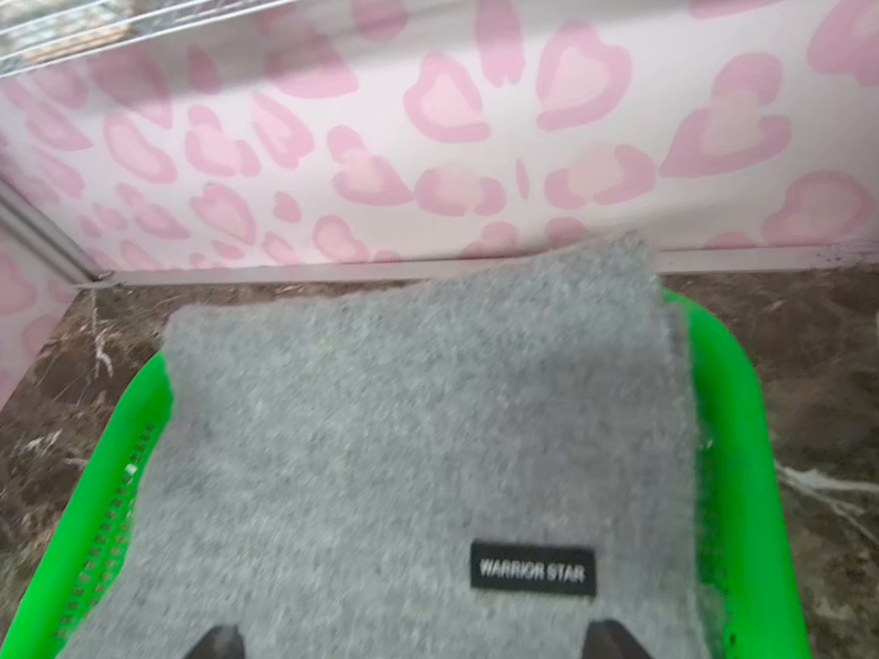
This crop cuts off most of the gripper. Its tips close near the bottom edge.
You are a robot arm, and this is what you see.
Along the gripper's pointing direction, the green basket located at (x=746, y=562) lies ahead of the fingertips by 0.070 m.
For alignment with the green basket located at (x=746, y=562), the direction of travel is right.
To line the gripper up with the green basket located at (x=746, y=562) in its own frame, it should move 0.121 m right and 0.050 m down.
